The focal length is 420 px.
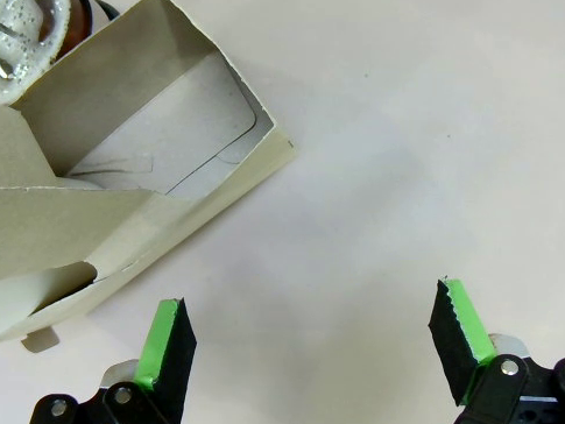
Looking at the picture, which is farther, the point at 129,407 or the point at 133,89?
the point at 133,89

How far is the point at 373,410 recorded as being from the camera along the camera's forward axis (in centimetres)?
23.2

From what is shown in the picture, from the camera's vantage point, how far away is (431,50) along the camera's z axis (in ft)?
0.75

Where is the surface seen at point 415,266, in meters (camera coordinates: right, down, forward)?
(0.075, 0.031, 0.230)

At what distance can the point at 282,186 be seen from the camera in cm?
24.3

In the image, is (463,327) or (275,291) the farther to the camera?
(275,291)

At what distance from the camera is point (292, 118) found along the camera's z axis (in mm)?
242

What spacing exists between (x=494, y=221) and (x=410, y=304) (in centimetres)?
6.8

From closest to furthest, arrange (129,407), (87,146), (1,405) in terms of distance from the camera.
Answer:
(129,407) < (87,146) < (1,405)

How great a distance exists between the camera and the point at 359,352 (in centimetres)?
23.4

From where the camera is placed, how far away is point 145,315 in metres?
0.26

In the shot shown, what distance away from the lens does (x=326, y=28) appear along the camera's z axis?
240mm

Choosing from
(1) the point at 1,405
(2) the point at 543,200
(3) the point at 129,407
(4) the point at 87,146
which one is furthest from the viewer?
(1) the point at 1,405

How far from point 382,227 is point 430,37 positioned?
119 millimetres

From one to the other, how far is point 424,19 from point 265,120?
4.62 inches

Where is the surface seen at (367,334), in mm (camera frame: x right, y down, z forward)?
(49, 71, 233)

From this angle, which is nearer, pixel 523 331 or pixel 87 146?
pixel 523 331

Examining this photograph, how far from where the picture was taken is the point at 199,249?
9.83 inches

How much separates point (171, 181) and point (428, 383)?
7.78 inches

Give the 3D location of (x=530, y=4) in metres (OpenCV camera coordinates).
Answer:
(0.162, -0.134, 0.219)

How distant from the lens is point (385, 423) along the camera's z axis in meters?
0.23

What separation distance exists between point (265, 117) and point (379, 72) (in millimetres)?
73

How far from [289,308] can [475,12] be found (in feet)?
0.71
